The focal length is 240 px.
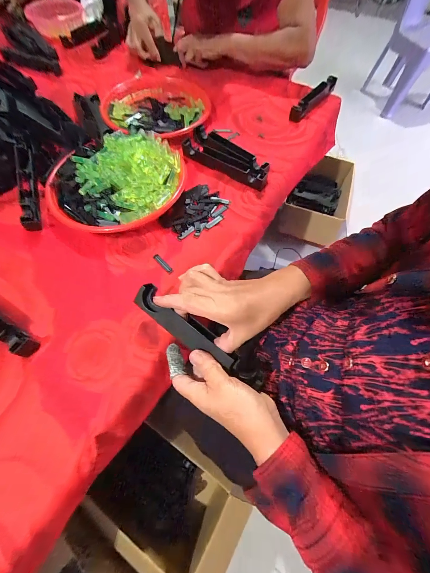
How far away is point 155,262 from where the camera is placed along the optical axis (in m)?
0.411

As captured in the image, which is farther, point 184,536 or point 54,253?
point 184,536

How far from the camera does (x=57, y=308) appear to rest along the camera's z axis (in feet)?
1.230

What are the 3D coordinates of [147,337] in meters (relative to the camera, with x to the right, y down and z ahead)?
(-0.100, 0.075, 0.356)

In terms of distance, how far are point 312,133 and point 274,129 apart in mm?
93

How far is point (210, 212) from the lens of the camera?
0.456 meters

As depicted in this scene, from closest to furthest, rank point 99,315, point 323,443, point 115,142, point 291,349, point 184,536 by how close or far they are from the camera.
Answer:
point 323,443 → point 291,349 → point 99,315 → point 115,142 → point 184,536

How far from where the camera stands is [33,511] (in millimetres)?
279

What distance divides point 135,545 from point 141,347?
464 millimetres

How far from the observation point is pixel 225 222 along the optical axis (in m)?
0.447

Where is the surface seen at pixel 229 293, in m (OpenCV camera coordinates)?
(0.017, 0.008, 0.290)

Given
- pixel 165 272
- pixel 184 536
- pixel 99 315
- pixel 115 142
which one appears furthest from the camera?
pixel 184 536

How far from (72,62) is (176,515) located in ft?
4.100

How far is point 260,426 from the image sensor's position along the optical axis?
245 millimetres

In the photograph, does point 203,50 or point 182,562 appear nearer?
point 182,562

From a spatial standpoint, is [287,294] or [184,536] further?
[184,536]

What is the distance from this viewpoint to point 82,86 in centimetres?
64.2

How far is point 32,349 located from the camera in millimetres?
337

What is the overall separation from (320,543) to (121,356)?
0.291 metres

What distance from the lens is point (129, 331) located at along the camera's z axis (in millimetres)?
359

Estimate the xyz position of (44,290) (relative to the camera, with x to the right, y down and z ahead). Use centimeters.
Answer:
(-27.7, 0.7, 39.2)

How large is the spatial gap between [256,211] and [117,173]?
264 mm

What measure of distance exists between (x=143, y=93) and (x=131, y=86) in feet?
0.117
